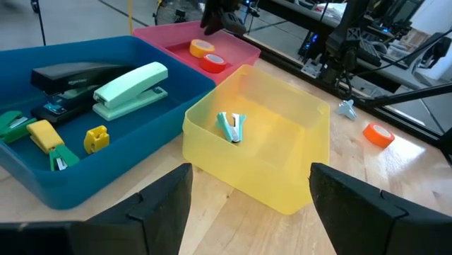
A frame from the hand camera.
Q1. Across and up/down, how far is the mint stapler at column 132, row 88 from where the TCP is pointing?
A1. 0.145 m to the left, 0.002 m up.

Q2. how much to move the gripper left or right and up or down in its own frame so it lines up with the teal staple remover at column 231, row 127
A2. 0.006 m to the left, 0.063 m down.

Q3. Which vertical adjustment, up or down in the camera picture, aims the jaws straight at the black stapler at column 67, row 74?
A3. Up.

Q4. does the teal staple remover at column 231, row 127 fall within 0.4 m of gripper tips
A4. Yes.

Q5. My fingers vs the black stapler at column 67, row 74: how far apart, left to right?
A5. 0.203 m to the left.

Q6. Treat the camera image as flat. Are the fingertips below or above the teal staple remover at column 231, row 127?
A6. Below.

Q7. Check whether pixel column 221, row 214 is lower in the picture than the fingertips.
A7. Yes.

